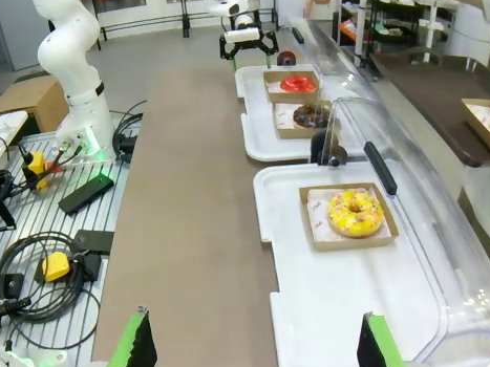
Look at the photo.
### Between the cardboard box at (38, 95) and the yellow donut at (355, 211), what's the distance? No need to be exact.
2.6 meters

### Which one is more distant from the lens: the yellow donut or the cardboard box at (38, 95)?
the cardboard box

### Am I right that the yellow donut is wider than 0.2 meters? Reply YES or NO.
NO

